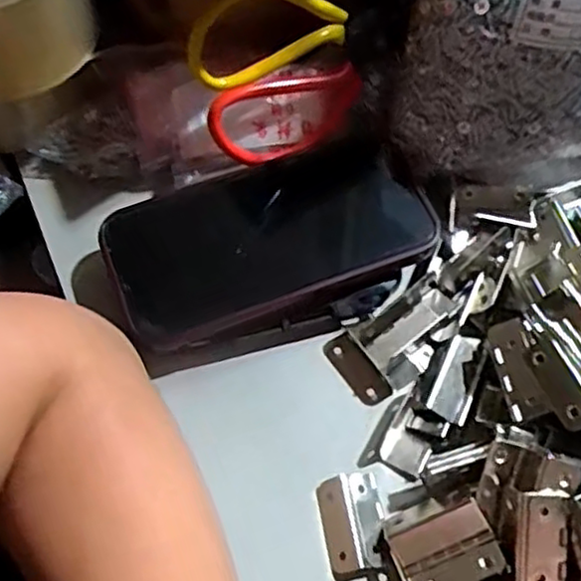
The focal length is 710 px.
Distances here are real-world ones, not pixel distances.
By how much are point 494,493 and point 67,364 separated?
0.628ft

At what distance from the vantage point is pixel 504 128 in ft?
1.207

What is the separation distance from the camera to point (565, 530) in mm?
289

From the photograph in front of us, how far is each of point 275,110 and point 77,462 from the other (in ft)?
0.731

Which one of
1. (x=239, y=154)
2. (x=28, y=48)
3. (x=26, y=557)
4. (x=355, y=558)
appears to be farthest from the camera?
(x=239, y=154)

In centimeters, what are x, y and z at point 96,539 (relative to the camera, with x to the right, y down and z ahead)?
(-7.0, 9.0, 25.0)

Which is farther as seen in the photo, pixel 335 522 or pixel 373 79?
pixel 373 79

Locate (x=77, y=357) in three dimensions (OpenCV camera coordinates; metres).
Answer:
(-0.083, 0.026, 0.272)

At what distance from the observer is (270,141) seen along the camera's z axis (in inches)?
15.57

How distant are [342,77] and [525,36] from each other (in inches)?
4.00

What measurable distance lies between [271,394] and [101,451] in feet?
0.360

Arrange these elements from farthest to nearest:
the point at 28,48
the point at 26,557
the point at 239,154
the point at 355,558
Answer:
the point at 239,154
the point at 28,48
the point at 355,558
the point at 26,557

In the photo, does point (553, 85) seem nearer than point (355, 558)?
No

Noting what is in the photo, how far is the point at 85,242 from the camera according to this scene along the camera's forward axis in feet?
1.246

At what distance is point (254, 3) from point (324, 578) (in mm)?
275

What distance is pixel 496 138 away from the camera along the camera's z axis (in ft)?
1.220

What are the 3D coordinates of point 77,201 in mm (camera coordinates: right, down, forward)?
(-120, -50, 397)

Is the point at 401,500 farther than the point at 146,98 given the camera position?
No

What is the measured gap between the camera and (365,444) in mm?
340

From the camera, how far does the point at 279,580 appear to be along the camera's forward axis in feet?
1.016

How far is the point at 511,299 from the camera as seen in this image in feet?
1.243

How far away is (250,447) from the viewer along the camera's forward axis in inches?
13.19

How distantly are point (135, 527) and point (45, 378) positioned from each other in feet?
0.211
